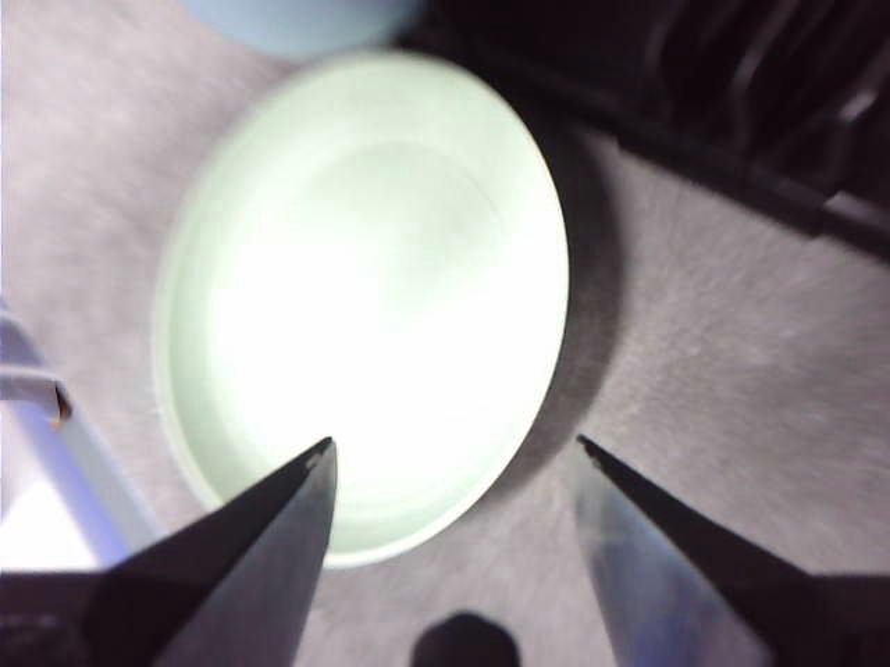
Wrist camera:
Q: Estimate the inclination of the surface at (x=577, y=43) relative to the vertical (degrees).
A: 85°
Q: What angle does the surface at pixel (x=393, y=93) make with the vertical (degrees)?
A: 44°
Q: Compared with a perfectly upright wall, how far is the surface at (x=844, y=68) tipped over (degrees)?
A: 35°
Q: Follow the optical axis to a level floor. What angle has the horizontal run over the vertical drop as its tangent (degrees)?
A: 31°
